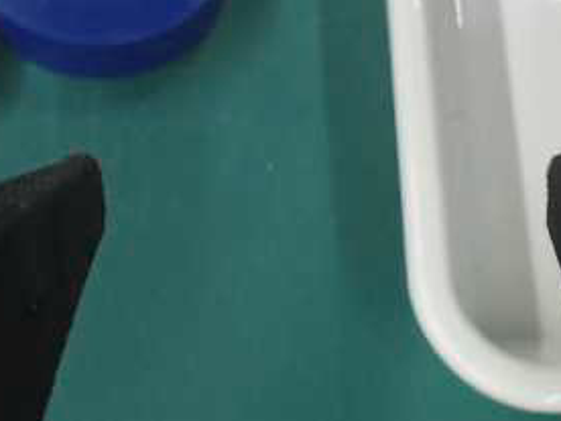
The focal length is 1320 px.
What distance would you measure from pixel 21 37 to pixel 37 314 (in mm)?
220

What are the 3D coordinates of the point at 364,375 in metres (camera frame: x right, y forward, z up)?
(0.021, 0.326, -0.041)

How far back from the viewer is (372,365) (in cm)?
32.7

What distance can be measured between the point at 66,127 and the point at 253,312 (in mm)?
70

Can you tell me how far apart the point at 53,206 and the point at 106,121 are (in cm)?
21.4

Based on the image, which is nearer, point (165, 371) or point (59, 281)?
point (59, 281)

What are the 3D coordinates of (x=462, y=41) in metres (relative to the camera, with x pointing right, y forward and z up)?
(0.051, 0.367, 0.048)

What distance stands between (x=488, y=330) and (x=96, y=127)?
0.376 feet

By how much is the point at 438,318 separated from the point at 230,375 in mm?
58

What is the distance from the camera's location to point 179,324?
1.076 ft

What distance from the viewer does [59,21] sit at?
0.340 metres

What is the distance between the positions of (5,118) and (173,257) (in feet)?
0.192

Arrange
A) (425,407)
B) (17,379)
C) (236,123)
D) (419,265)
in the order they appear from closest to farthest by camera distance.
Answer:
(17,379) → (419,265) → (425,407) → (236,123)

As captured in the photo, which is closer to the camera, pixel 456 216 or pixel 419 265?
pixel 419 265

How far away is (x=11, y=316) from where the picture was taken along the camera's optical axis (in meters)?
0.128

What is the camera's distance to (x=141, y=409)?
319 millimetres

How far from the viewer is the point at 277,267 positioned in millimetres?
336

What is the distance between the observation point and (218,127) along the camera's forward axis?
351 mm

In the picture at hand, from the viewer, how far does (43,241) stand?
0.443 ft

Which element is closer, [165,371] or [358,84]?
[165,371]

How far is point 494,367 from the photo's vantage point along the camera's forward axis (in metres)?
0.291

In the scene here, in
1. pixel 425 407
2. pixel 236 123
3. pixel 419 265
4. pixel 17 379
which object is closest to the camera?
pixel 17 379

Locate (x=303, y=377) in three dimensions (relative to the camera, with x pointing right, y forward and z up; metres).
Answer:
(0.006, 0.325, -0.041)
